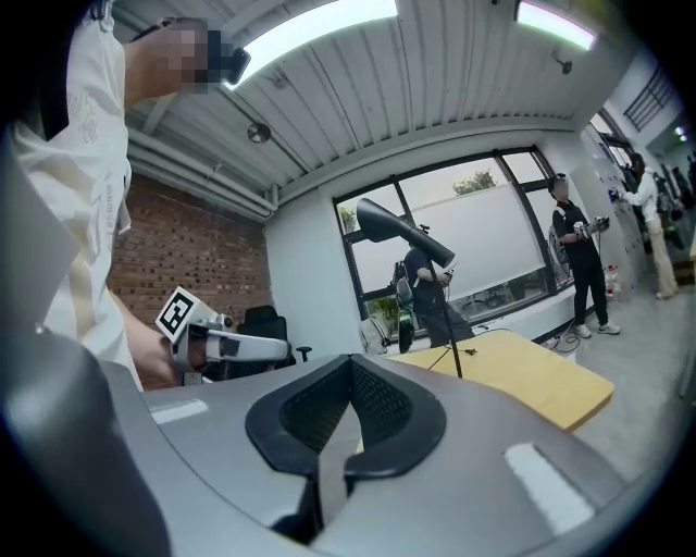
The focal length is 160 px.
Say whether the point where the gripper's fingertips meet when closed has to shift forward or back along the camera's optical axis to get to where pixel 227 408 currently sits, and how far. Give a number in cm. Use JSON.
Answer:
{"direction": "back", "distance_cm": 5.7}

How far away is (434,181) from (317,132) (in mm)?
1656

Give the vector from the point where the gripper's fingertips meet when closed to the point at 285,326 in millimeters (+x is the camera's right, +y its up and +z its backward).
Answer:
(-712, -528, -1590)

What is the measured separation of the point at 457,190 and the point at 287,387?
2.620 meters

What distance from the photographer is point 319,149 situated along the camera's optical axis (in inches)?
69.36

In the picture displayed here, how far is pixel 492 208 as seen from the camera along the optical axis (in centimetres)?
169.3

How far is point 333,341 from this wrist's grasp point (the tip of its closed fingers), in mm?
1994

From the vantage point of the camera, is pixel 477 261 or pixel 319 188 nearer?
pixel 477 261

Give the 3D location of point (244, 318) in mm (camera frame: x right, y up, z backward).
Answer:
(-1246, -514, -1690)

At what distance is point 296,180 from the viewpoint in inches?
83.36

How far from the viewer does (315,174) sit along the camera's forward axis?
6.635 feet

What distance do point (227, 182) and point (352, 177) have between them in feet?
5.018

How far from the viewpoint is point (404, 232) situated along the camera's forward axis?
416 mm

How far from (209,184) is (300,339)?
7.056ft

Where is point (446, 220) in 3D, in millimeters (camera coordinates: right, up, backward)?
(1240, 700, -1886)

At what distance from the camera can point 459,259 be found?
1.805 m

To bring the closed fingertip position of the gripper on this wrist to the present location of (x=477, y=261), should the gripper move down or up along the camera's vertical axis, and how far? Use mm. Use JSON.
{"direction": "up", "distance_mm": 212}

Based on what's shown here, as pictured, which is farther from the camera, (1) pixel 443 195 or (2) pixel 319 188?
(2) pixel 319 188

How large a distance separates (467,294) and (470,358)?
5.204 feet

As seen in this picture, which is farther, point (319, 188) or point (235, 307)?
point (319, 188)

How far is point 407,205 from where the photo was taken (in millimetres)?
1978

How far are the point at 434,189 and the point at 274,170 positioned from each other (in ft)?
7.189

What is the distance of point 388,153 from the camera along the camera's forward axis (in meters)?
1.778

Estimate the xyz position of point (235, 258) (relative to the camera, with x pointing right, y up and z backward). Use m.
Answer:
(-1.429, 0.200, -1.787)

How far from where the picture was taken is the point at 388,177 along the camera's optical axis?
2138mm
